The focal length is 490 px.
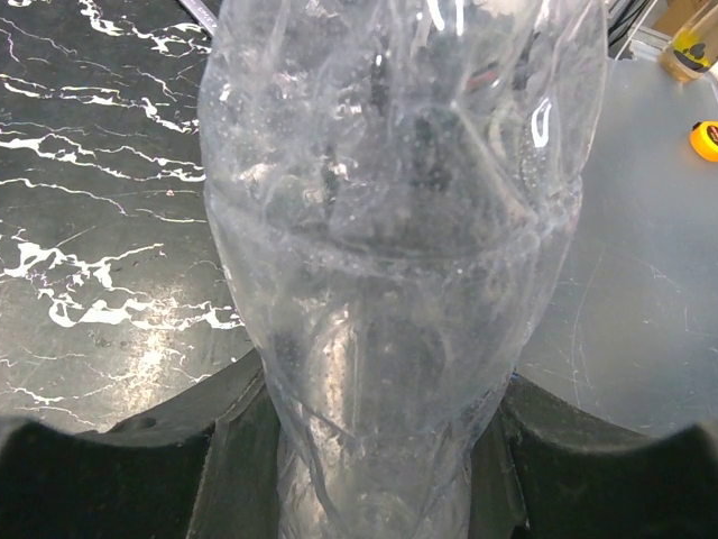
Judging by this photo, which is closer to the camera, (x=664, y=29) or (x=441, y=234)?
(x=441, y=234)

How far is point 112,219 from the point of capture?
0.387 metres

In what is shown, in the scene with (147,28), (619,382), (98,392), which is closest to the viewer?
(98,392)

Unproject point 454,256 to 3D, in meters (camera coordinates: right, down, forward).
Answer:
(0.014, -0.002, 0.069)

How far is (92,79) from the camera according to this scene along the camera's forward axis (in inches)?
17.27

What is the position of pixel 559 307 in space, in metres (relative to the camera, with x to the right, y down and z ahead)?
(0.196, 0.037, 0.464)

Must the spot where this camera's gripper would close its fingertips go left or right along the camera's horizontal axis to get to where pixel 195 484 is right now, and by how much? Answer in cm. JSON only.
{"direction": "left", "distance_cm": 2.5}

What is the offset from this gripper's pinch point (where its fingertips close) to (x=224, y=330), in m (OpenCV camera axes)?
(-0.105, 0.027, 0.222)

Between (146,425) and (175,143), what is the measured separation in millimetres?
405

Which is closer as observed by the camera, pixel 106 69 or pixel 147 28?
pixel 106 69

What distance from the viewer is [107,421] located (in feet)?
1.064

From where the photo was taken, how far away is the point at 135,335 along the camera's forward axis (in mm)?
353

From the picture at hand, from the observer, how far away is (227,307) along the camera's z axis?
380 millimetres

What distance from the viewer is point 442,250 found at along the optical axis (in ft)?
0.224

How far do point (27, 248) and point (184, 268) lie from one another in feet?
0.356

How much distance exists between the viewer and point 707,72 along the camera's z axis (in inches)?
29.45

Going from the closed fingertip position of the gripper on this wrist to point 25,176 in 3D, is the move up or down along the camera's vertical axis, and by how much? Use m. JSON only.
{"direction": "up", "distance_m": 0.091}

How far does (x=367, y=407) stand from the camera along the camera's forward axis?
7.7cm

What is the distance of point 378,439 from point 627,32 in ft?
2.609

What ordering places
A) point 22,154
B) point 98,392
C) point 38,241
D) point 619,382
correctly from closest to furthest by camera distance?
point 98,392, point 38,241, point 22,154, point 619,382

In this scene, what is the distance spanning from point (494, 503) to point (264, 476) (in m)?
0.045

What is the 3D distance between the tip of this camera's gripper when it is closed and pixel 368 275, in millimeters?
83

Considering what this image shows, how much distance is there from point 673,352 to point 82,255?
1.797 feet

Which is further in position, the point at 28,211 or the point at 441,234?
the point at 28,211

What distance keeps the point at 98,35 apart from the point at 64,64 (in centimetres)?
4.7

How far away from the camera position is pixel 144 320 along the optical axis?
14.13 inches

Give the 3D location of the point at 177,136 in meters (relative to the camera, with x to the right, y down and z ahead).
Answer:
(-0.160, -0.118, 0.436)
